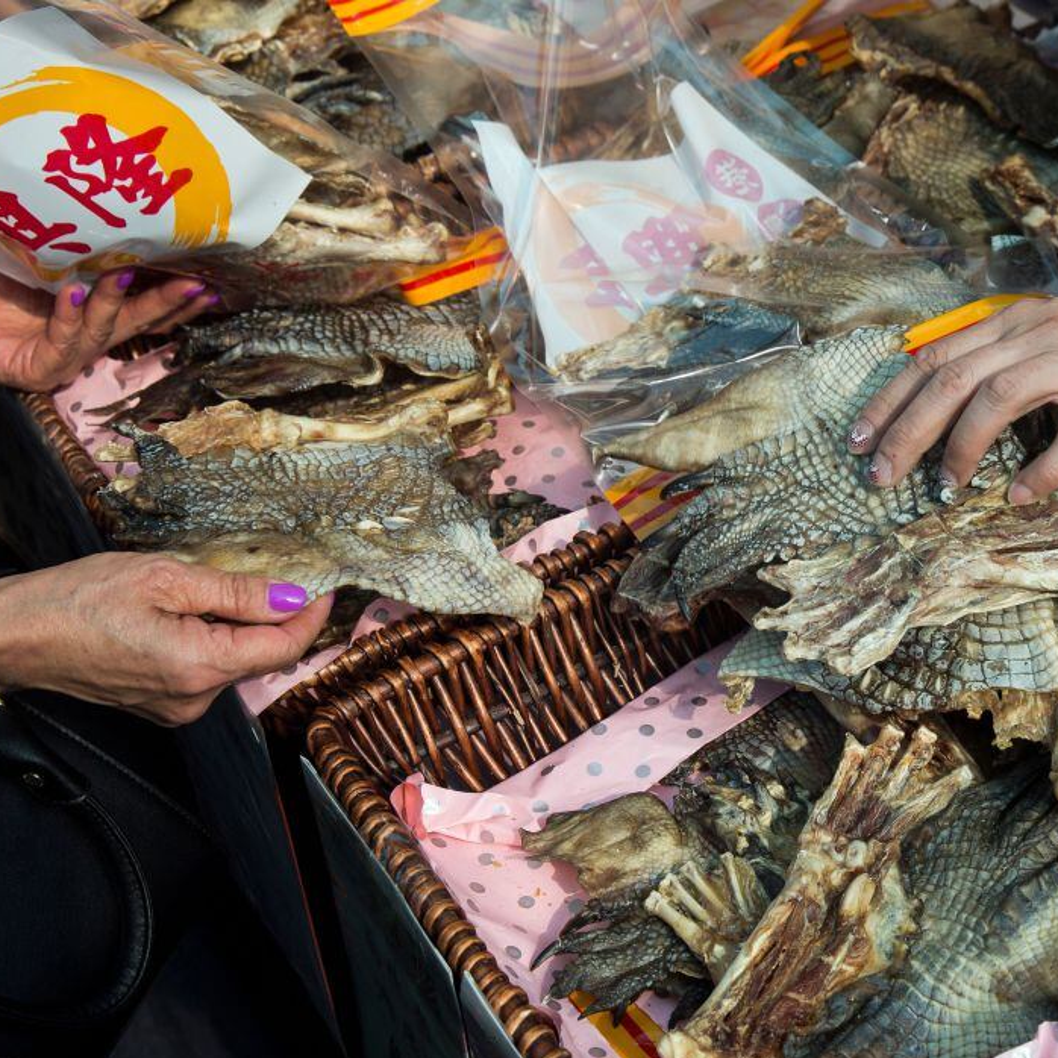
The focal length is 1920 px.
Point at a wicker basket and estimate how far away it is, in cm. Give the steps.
Position in the image: (428, 626)
Endpoints: (259, 719), (626, 529)
Size in the image = √((626 − 259)² + (719 − 529)²) = 413 px
Real size ≈ 19.4 cm
Depth = focal length × real size ÷ size in the image = 1920 × 19.4 ÷ 413 = 90.2 cm
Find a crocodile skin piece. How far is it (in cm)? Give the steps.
Position in the image: (323, 522)
Endpoints: (106, 487), (538, 581)
Size in the image = √((538 − 106)² + (581 − 487)²) = 442 px
Real size ≈ 21.0 cm
Depth = focal length × real size ÷ size in the image = 1920 × 21.0 ÷ 442 = 91.2 cm
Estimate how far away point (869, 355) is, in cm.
88.5
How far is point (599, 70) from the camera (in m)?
1.06
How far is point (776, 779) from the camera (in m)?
0.86
